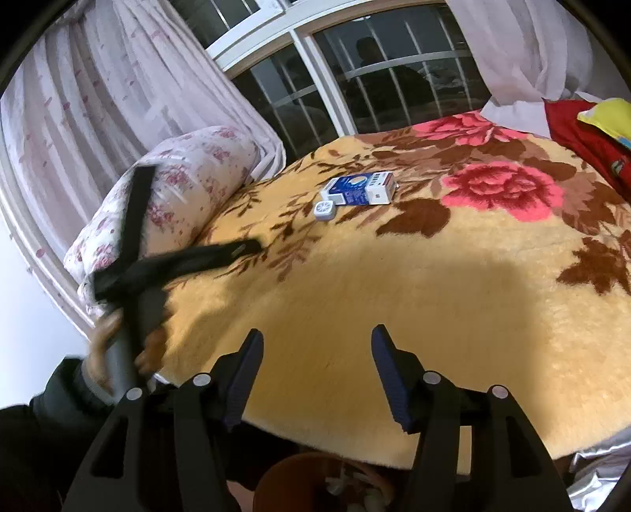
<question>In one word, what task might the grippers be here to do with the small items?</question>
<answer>Tidying</answer>
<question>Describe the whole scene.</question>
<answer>Black gripper fingers reach toward a bed covered by a yellow blanket with red flowers and brown leaves, where a small blue and white box lies beside a small white item. A floral pillow sits near sheer curtains and a dark window, and a person's hand is at the left by another black gripper. A brown bin with some things inside is below the edge of the bed.</answer>
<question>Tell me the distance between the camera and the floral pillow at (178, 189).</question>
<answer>approximately 47.9 cm</answer>
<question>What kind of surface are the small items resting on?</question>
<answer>A bed with a floral blanket</answer>
